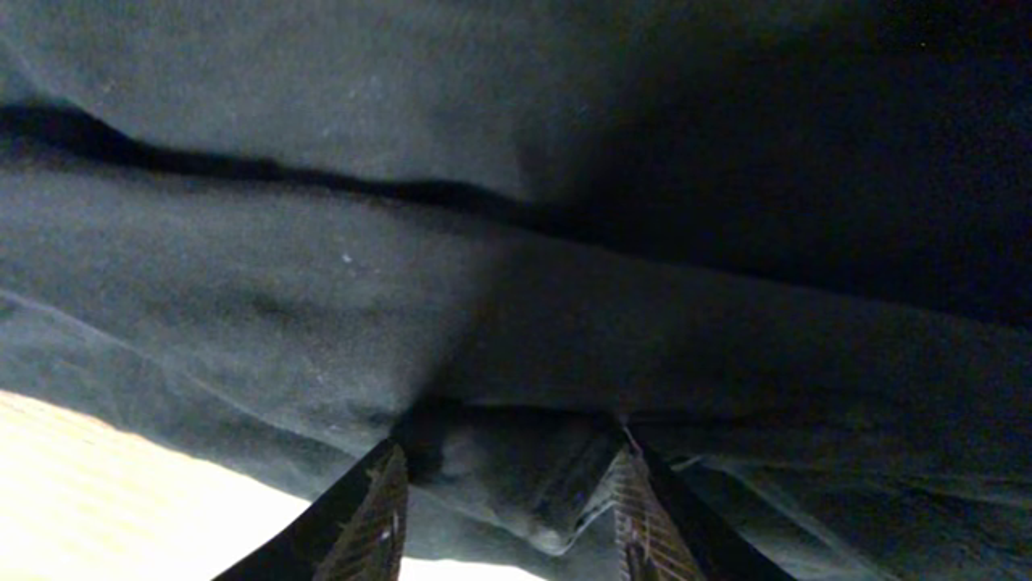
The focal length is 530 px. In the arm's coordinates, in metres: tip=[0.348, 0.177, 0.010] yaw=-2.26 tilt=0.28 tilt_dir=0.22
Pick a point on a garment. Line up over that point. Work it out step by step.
Garment: pixel (542, 210)
Where the gripper would land: (510, 480)
Offset right in the image ≈ 0.003 m
Offset up in the image ≈ 0.048 m
Image right, in the arm's axes = (cos(yaw), sin(yaw)) = (cos(-2.26), sin(-2.26)) = (-0.636, -0.772)
Image up, in the arm's axes = (-sin(yaw), cos(yaw)) = (0.772, -0.636)
Move = offset right * image right + offset up * image up = 0.003 * (-0.636, -0.772) + 0.048 * (0.772, -0.636) = (0.035, -0.033) m
New position = tip + move = (0.348, 0.177) + (0.035, -0.033) = (0.383, 0.144) m
Distance to move = sqrt(0.035^2 + (-0.033)^2) = 0.048 m
Lined up before the move (within 0.02 m)? 0.048 >= 0.02, so no
